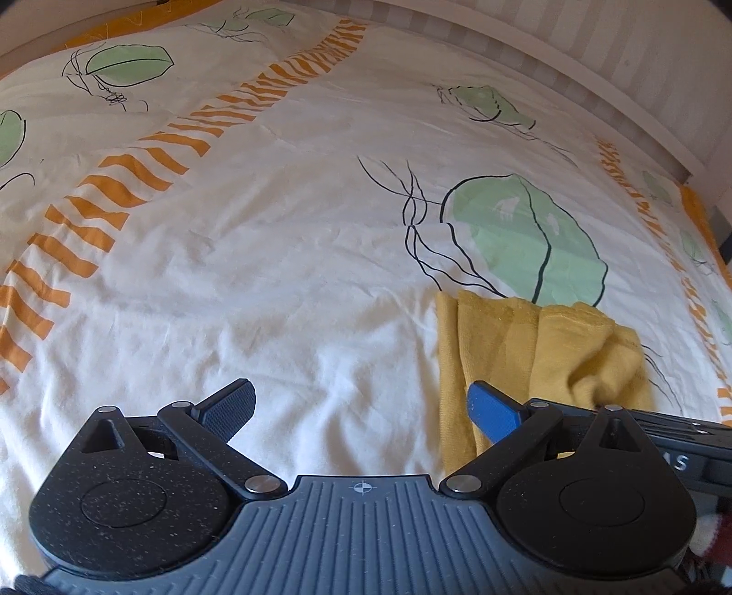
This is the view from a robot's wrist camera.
1. Please tell me the depth of the bed cover seen at (273, 275) as seen from the camera.
A. 0.071 m
B. 0.233 m
C. 0.128 m
B
2. Please tell me the depth of the mustard-yellow knitted garment seen at (504, 347) as seen from the camera.
A. 0.093 m
B. 0.238 m
C. 0.382 m
D. 0.149 m
B
3. Please tell me the depth of the striped white bed rail seen at (594, 68) as seen from the camera.
A. 0.678 m
B. 0.413 m
C. 1.112 m
D. 0.252 m
A
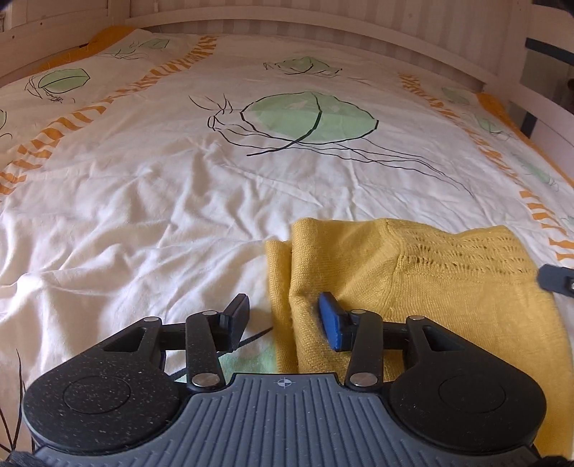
4. Please tell me the depth of the point at (312, 231) as seen from the camera.
A. 0.709 m
B. 0.164 m
C. 0.341 m
B
5. Please tell me the depth of the yellow knit garment seen at (412, 287) as seen from the camera.
A. 0.323 m
B. 0.212 m
C. 0.139 m
C
6. Please tell me the depth of the bed seen at (143, 215) as seen from the camera.
A. 0.089 m
B. 0.041 m
C. 0.193 m
D. 0.421 m
C
